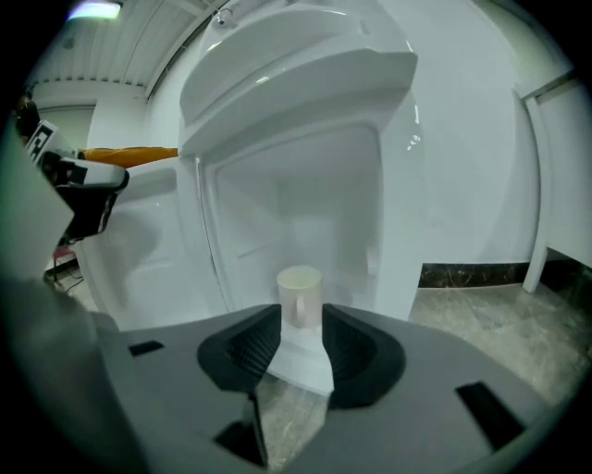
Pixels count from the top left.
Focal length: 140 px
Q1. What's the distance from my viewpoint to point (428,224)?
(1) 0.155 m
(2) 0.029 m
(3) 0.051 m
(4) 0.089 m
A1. (4) 0.089 m

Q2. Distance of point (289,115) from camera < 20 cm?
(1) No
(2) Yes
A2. (2) Yes

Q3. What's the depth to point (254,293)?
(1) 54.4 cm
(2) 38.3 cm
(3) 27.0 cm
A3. (3) 27.0 cm

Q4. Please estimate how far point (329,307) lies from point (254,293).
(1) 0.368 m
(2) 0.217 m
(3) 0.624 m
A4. (2) 0.217 m

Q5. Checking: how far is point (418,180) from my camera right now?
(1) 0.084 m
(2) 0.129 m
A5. (1) 0.084 m

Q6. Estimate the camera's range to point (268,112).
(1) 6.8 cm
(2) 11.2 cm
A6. (2) 11.2 cm

